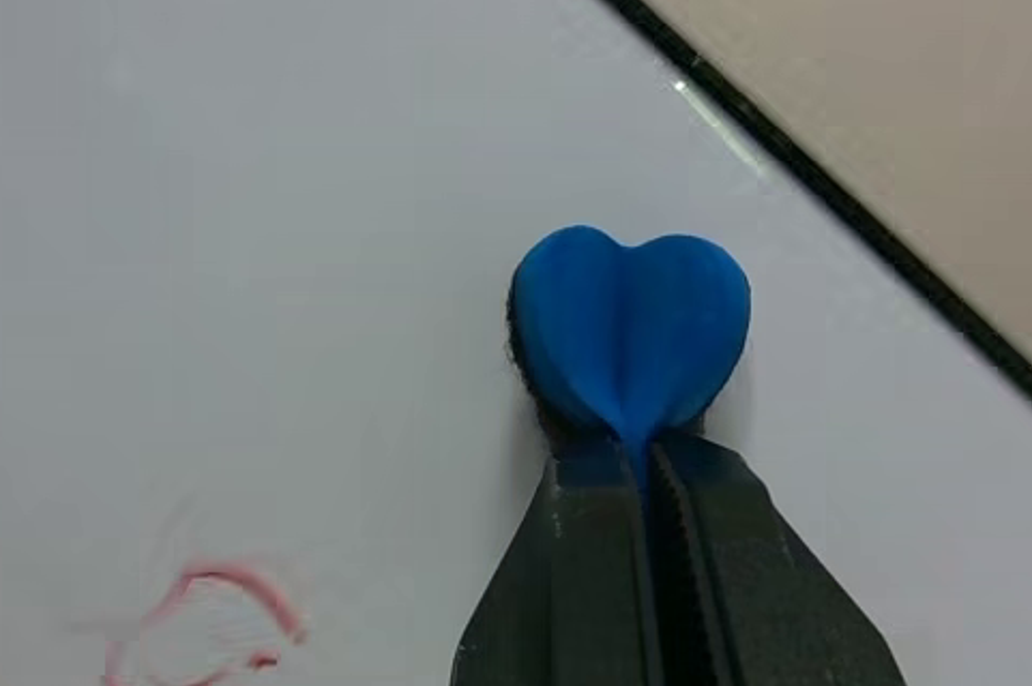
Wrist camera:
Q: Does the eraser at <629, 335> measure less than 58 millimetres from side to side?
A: yep
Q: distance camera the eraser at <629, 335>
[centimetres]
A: I'd estimate 9.9 centimetres.
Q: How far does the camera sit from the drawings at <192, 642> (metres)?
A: The camera is 0.117 metres from the drawings at <192, 642>.
